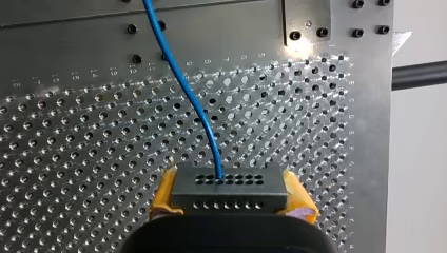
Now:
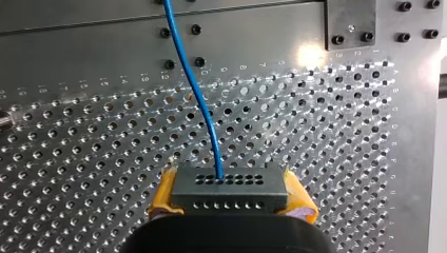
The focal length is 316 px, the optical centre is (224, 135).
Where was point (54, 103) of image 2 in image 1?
[28, 97]
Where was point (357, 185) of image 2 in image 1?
[318, 171]
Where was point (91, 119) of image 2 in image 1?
[64, 112]
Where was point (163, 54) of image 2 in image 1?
[131, 49]
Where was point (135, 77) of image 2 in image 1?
[104, 71]
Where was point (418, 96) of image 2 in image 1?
[372, 88]
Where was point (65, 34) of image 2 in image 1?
[37, 31]
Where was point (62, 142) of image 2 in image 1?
[37, 134]
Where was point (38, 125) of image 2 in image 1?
[13, 118]
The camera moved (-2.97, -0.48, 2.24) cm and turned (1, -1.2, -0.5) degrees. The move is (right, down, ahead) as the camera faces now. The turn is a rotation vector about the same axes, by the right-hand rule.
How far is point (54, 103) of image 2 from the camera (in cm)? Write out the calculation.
Match in image 1: (28, 97)
Lens distortion: small
With the camera's turn undone = (28, 97) rotated by (-1, 1.2, 0.5) degrees = (38, 101)
Shift in x = 38 - 54 = -16 px
Pixels from centre = 38 - 224 = -186 px
Depth = (focal length * move right - pixels from centre * move ahead) / shift = (316 * (-2.97) - (-186) * 2.24) / (-16) = (-938.52 - (-416.64)) / (-16) = -521.88 / (-16) = 32.6 cm
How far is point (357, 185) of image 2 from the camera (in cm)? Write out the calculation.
Match in image 1: (318, 171)
Lens distortion: small
With the camera's turn undone = (318, 171) rotated by (-1, 1.2, 0.5) degrees = (325, 178)
Shift in x = 325 - 357 = -32 px
Pixels from centre = 325 - 224 = 101 px
Depth = (focal length * move right - pixels from centre * move ahead) / shift = (316 * (-2.97) - 101 * 2.24) / (-32) = (-938.52 - 226.24) / (-32) = -1164.76 / (-32) = 36.4 cm
